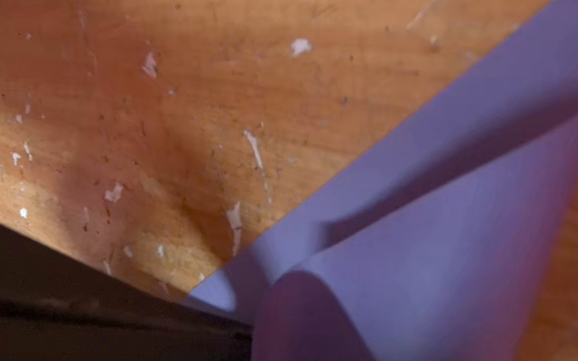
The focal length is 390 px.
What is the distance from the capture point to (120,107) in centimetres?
12.6

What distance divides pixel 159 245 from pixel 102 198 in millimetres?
31

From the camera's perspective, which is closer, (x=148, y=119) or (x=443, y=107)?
(x=443, y=107)

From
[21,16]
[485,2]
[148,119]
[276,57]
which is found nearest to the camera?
[485,2]

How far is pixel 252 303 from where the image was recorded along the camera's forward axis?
0.108 meters

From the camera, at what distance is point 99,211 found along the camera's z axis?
138mm

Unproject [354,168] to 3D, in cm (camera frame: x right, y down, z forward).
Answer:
(1.5, -0.2, 9.3)

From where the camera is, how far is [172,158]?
11.8 centimetres

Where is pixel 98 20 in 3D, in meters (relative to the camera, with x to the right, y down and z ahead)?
(-0.063, -0.049, 0.126)

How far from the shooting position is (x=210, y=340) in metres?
0.090

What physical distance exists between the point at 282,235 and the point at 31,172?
4.78 inches

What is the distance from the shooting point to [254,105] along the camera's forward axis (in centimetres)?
10.3

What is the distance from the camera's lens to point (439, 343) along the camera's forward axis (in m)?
0.081

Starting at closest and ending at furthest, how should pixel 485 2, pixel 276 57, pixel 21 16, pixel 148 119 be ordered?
1. pixel 485 2
2. pixel 276 57
3. pixel 148 119
4. pixel 21 16

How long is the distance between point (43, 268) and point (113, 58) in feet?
0.232

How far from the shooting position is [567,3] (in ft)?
0.241

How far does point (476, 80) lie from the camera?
80 millimetres

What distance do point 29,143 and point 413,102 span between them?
5.92 inches

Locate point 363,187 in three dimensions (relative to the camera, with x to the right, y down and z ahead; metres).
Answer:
(0.017, 0.002, 0.091)

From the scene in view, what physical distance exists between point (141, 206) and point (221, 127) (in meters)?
0.043

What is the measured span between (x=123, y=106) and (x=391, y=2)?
0.087 meters

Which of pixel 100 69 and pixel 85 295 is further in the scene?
pixel 100 69

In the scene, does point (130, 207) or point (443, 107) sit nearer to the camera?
point (443, 107)
